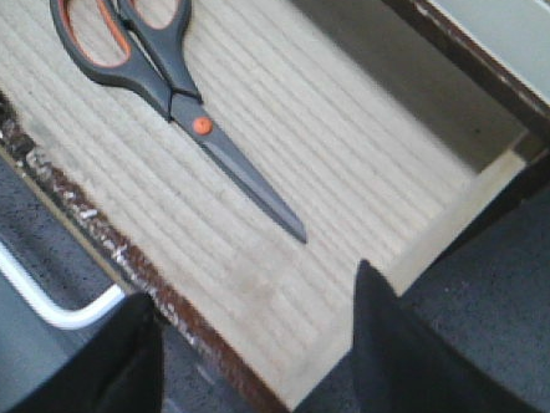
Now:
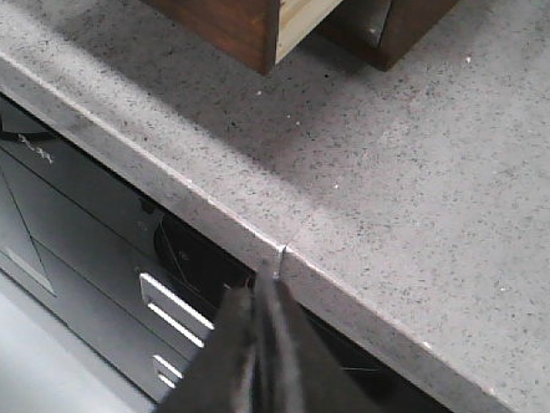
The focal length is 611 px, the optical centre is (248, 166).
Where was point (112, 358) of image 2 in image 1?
hidden
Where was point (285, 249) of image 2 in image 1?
out of view
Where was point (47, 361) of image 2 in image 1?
[29, 340]
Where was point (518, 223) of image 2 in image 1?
out of view
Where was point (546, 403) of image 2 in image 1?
out of view
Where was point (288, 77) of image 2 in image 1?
hidden
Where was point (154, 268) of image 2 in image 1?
hidden
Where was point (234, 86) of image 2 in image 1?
hidden
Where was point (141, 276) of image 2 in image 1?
hidden
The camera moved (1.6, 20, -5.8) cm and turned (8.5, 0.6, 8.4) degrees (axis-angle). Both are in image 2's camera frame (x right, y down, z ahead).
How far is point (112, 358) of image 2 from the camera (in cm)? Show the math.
Same point in image 1: hidden, so can't triangulate
Depth ≈ 114.0 cm
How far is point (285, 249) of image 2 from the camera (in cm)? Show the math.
Same point in image 1: out of view, so can't triangulate
Depth ≈ 36.9 cm
